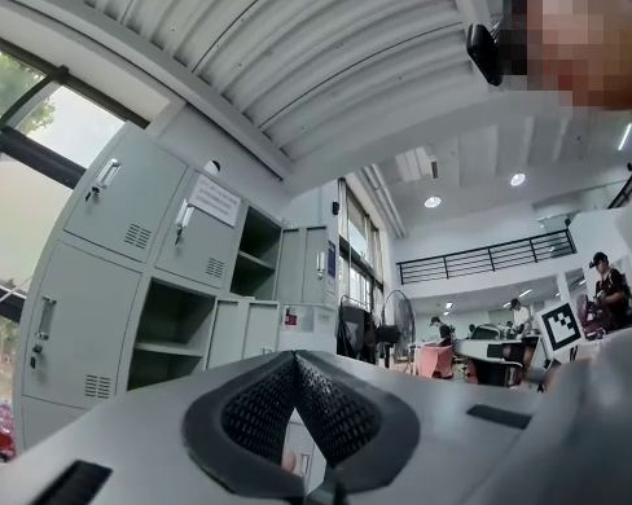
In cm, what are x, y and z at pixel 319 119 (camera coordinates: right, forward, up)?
(5.3, 151.8, 114.6)

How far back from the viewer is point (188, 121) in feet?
3.62

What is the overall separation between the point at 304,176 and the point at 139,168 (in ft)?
4.87

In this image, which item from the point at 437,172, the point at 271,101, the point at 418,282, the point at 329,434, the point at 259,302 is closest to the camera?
the point at 329,434

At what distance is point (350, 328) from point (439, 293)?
15.681 feet

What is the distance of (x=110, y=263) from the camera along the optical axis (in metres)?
0.37

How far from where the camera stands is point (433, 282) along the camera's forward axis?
5.83 meters

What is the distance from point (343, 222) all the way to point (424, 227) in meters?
4.09

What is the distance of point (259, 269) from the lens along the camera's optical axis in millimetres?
1045

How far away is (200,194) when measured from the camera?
663 mm

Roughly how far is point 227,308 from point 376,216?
18.816 feet

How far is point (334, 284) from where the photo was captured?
2.46 metres

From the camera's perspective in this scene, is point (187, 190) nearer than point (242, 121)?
Yes

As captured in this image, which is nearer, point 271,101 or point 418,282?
point 271,101

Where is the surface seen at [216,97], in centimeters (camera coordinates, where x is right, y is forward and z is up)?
(-74.2, 119.1, 124.1)

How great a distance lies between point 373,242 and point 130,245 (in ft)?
19.41

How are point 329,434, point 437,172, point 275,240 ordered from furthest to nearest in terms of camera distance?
point 437,172, point 275,240, point 329,434

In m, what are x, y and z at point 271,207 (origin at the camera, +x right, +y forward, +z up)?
(-0.403, 1.733, 0.413)

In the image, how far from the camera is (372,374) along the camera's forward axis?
0.263 feet

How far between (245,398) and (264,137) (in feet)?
6.46

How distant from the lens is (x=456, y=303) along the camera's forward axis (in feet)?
17.93

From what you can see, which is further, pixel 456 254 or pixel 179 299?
pixel 456 254

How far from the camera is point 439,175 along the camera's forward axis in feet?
15.42
